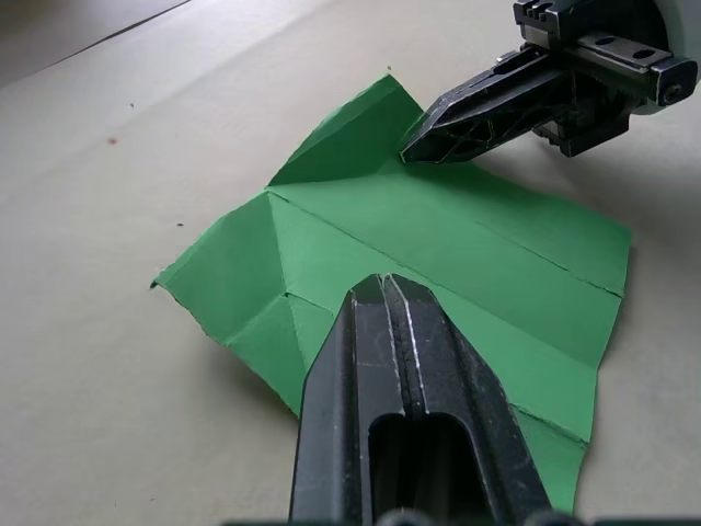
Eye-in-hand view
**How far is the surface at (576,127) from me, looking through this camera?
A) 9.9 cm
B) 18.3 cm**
B)

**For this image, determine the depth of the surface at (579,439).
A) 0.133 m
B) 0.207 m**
A)

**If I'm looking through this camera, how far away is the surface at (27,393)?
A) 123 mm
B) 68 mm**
A)

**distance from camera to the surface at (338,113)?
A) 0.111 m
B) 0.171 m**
B)

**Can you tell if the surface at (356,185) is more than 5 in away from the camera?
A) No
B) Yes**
B)

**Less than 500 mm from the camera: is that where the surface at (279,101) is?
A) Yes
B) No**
A)

